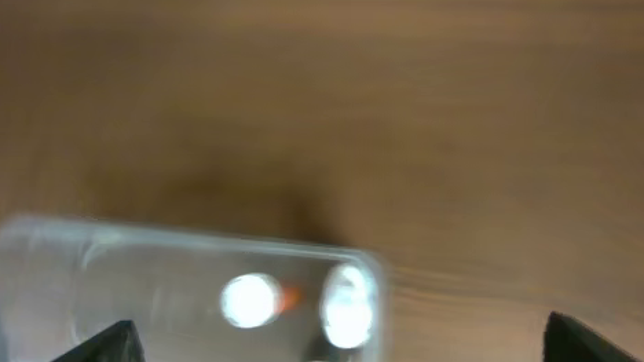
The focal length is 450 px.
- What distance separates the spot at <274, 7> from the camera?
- 18.9 inches.
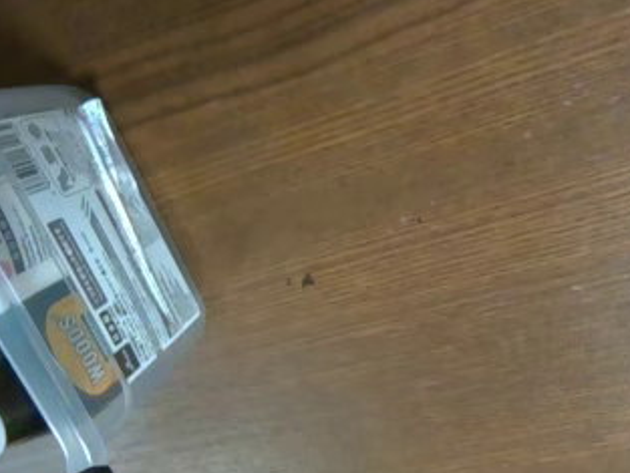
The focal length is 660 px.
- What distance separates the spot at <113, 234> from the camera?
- 9.7 inches.
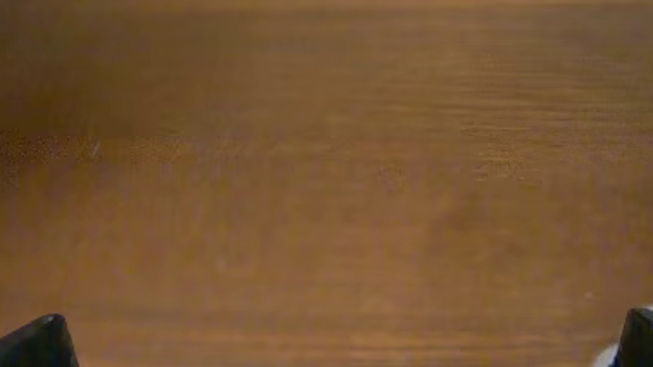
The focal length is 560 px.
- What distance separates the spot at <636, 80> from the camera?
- 14.9 inches.
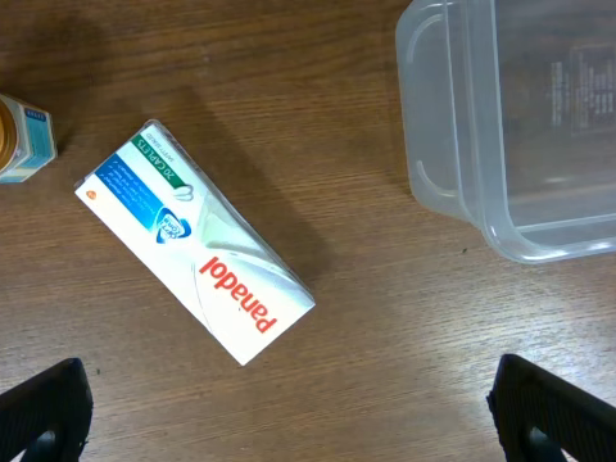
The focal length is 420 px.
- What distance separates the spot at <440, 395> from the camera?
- 10.4 inches.
